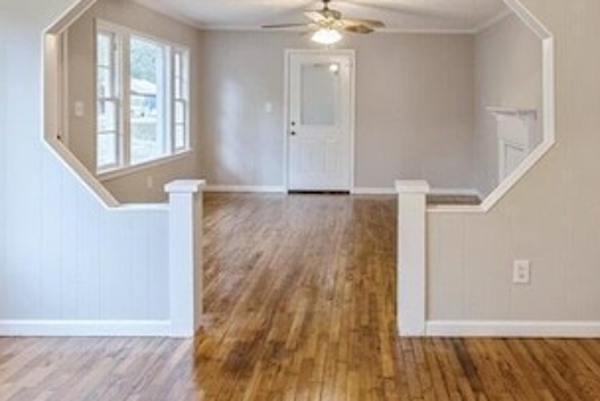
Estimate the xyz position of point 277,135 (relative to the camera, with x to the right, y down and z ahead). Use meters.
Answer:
(-0.29, -0.95, 8.29)

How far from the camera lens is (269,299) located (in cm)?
398

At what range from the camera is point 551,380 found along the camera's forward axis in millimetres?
2700

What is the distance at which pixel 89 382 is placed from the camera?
2.89 m

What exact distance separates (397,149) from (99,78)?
4229mm

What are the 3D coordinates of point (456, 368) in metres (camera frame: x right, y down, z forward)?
(0.78, 0.81, 2.88)

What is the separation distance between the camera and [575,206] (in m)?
3.09

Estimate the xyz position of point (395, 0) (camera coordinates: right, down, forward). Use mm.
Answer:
(986, -2041, 5659)

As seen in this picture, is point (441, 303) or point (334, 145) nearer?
point (441, 303)

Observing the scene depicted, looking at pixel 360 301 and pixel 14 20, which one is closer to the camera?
pixel 14 20

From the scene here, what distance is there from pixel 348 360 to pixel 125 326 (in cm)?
128

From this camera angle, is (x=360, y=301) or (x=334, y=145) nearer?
(x=360, y=301)

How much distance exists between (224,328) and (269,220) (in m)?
3.08

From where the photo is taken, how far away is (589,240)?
3.11m

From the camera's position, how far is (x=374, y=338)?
327 centimetres

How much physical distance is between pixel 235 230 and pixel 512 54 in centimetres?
343

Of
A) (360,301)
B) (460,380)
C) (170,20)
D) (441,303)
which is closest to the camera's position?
(460,380)

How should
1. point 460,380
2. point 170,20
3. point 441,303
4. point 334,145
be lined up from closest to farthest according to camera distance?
point 460,380
point 441,303
point 170,20
point 334,145

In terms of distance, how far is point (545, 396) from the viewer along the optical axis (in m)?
2.56

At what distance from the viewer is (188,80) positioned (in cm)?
769

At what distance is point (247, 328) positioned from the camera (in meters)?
3.48

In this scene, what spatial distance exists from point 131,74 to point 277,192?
3010mm

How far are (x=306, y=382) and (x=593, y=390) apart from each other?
129 centimetres
